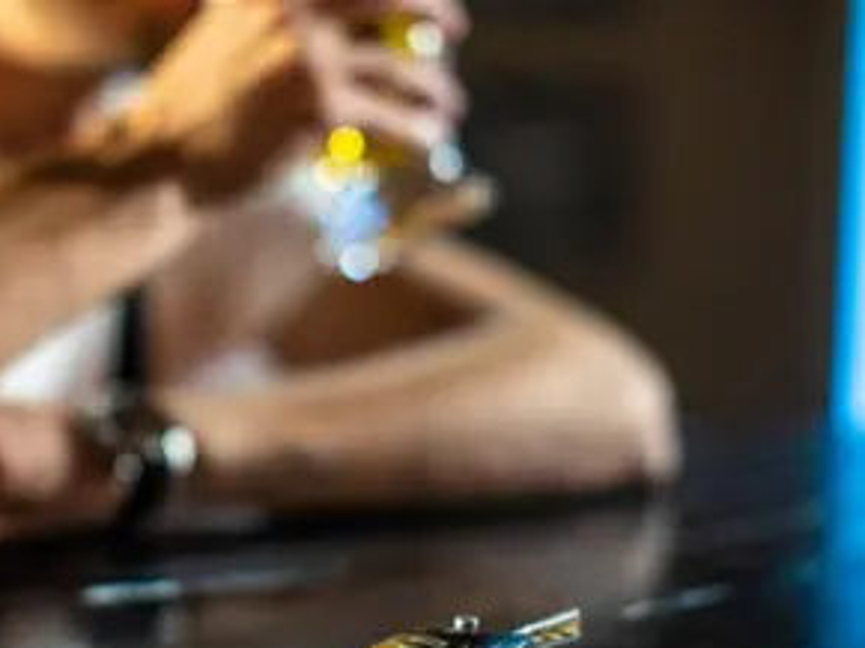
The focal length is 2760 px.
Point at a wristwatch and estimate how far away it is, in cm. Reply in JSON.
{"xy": [141, 452], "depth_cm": 115.3}
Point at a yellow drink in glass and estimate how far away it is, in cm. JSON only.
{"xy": [380, 171], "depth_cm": 116.1}
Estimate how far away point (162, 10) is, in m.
1.257
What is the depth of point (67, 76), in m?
1.309
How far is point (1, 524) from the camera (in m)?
1.116
